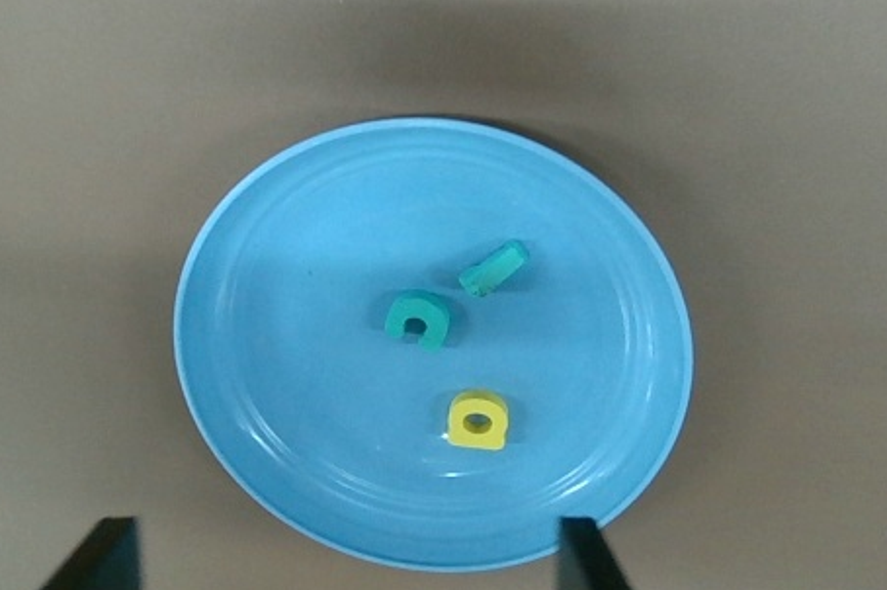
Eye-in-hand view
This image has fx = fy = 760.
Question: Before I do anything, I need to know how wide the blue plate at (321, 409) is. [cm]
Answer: 19.4 cm

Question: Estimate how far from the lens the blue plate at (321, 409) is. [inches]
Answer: 12.7 in

